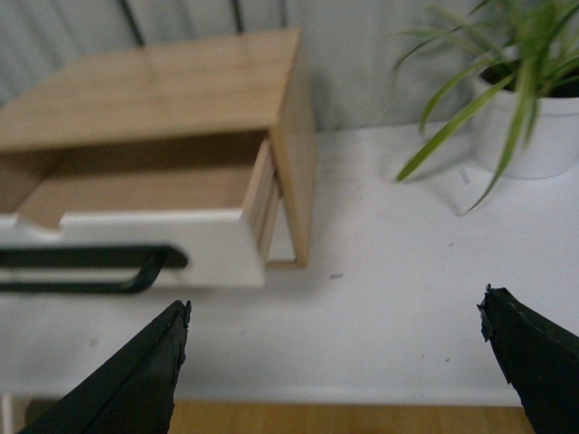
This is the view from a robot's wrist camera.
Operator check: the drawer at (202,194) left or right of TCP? left
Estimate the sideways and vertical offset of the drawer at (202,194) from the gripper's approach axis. 4.0 in left, then 3.8 in down
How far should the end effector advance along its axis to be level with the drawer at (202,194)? 10.4 in
